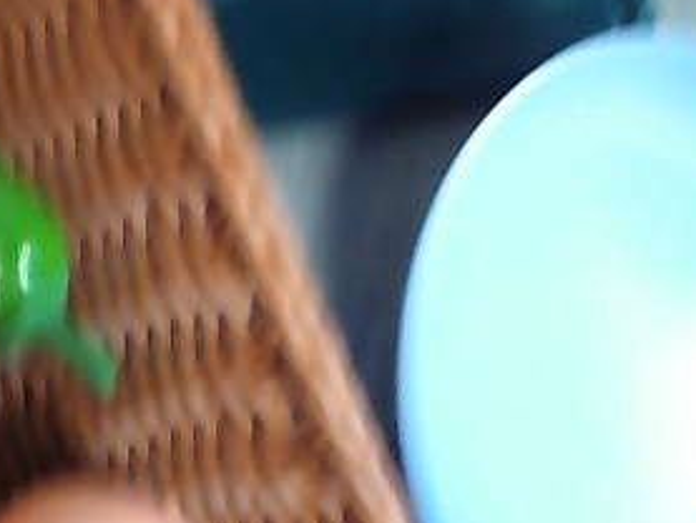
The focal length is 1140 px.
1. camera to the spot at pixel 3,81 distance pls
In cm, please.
About 23.3cm from the camera.
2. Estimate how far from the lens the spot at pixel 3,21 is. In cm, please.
Roughly 23.1cm from the viewpoint.
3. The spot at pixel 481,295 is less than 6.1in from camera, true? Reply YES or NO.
NO.
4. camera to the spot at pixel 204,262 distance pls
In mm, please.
Around 221mm.
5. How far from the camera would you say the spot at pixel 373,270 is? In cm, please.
31.6cm, roughly.
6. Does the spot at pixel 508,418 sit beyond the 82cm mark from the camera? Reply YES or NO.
NO.
